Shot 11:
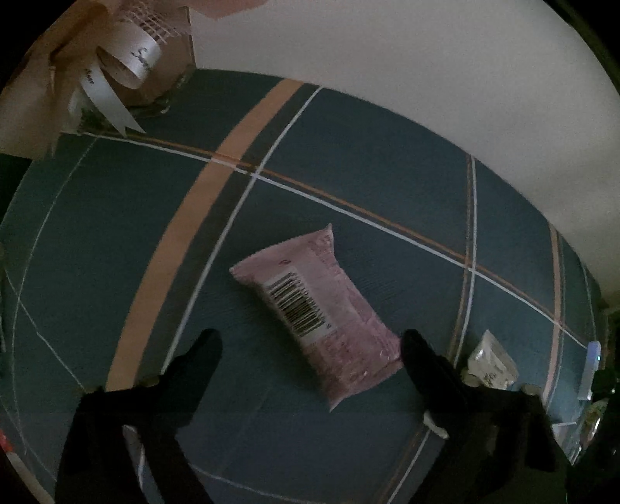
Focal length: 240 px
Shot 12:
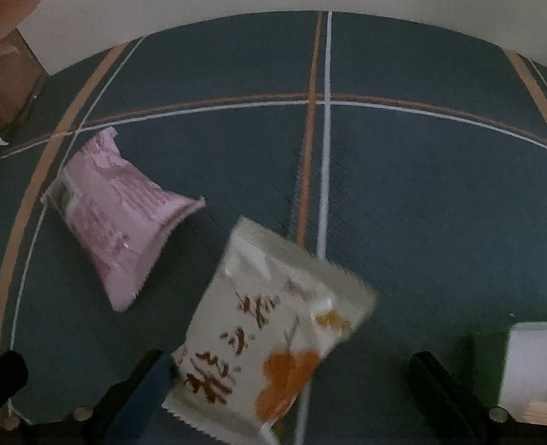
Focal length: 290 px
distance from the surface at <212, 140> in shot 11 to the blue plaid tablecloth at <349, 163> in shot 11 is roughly 12 centimetres
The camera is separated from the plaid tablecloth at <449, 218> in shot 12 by 13 centimetres.
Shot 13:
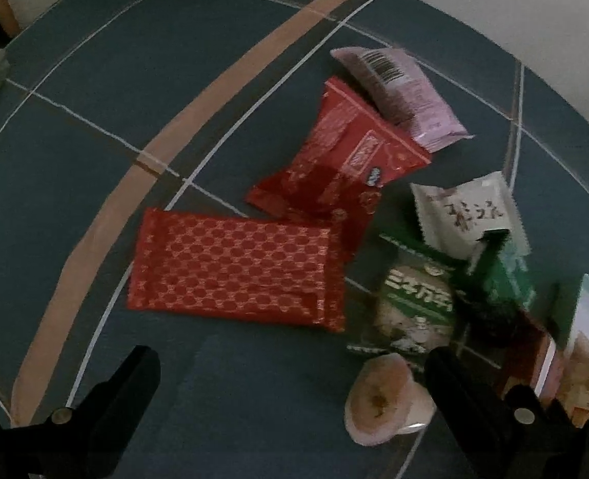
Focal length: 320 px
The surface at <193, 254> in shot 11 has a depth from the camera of 15 centimetres.
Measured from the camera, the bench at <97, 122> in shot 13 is 20 centimetres away.
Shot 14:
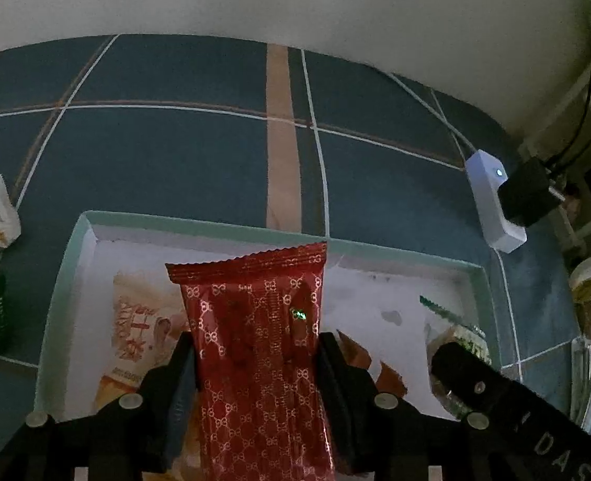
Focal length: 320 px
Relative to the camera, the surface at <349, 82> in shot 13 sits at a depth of 22 centimetres.
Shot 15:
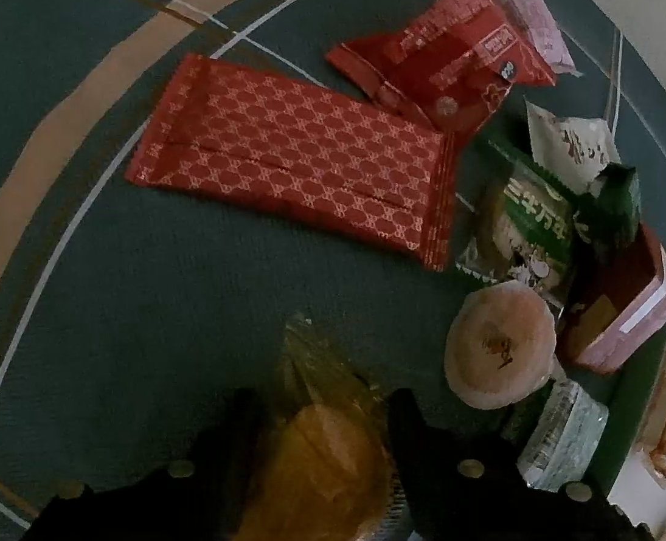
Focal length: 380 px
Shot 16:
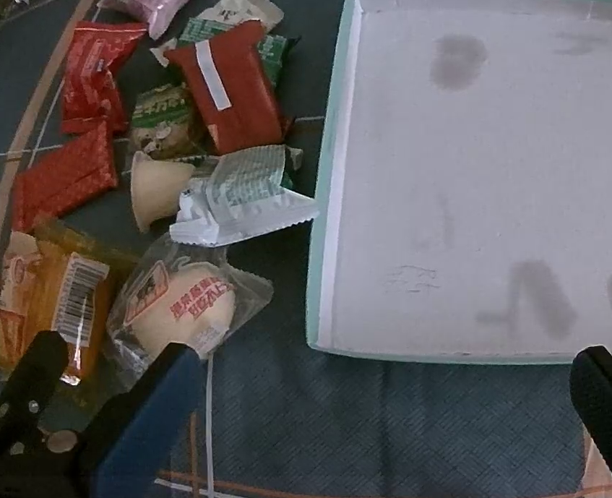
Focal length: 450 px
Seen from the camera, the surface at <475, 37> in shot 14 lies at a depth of 34 centimetres.
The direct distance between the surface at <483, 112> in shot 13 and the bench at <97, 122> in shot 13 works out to 32 centimetres.
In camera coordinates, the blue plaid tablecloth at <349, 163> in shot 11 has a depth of 19 centimetres.
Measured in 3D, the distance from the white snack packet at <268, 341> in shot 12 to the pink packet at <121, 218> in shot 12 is 8 centimetres.
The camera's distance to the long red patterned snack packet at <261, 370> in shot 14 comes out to 10 centimetres.
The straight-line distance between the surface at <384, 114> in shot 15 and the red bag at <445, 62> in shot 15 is 3 centimetres.
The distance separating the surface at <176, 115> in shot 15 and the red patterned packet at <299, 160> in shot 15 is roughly 5 centimetres.
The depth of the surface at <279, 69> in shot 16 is 26 centimetres.
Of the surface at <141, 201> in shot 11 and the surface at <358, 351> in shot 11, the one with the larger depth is the surface at <141, 201> in shot 11.
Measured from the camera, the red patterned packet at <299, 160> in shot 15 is 13 centimetres away.
